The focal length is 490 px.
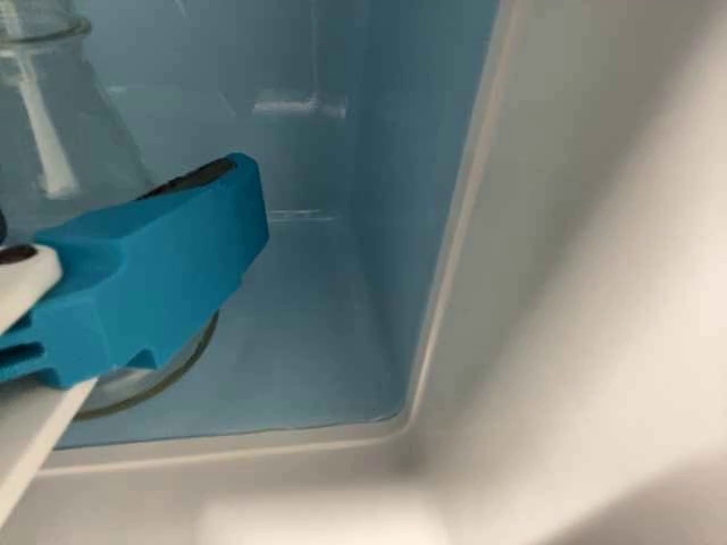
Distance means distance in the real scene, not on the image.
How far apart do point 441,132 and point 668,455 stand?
0.303 feet

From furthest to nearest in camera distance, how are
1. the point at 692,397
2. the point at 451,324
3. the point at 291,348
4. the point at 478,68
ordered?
the point at 291,348
the point at 451,324
the point at 478,68
the point at 692,397

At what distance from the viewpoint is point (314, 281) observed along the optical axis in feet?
0.79

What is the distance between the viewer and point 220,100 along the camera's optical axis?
0.23 m

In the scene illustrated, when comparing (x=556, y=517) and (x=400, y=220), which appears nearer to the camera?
(x=556, y=517)

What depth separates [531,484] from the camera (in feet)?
0.32

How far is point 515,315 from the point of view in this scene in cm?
10.0

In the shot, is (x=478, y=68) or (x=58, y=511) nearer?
(x=478, y=68)

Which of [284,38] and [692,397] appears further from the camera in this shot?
[284,38]

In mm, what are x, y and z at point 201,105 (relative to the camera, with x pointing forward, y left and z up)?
(235, 74, 79)

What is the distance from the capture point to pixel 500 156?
0.10 m

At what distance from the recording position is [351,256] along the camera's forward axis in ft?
0.82

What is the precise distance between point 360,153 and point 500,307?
0.467 feet

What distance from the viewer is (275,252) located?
258 millimetres

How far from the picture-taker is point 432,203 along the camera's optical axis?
14.0 cm

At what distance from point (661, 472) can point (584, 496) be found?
0.75 inches

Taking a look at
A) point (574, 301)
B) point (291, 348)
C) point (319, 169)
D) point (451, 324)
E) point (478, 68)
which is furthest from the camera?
point (319, 169)

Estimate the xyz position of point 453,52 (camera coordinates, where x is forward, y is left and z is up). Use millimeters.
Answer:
(121, -23, 54)

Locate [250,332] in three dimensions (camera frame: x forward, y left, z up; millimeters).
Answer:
(212, 46, -25)

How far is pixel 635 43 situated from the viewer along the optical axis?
66mm

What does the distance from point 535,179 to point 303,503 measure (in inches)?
4.73

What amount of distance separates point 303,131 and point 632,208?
0.20 m

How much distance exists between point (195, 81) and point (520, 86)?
178 mm
